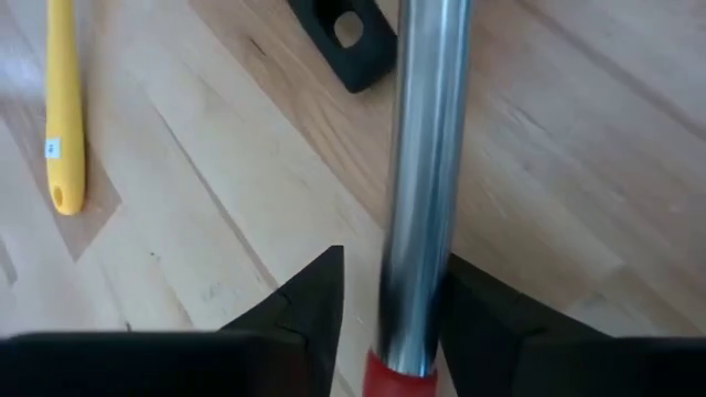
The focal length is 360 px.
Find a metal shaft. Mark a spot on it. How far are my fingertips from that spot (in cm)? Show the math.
Where the fingertips would meet: pixel (389, 261), depth ~ 10.9 cm
Metal shaft: pixel (425, 165), depth ~ 7.8 cm
Forward = object depth - fingertip depth = 7.8 - 10.9 = -3.1 cm
Right of the fingertips ~ 0.5 cm
Down from the fingertips ~ -2.6 cm
Total distance = sqrt(forward**2 + right**2 + down**2) = sqrt((-3.1)**2 + 0.5**2 + (-2.6)**2) = 4.1 cm
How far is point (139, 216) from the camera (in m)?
0.159
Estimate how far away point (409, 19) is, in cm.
7.6
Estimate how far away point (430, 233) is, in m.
0.080
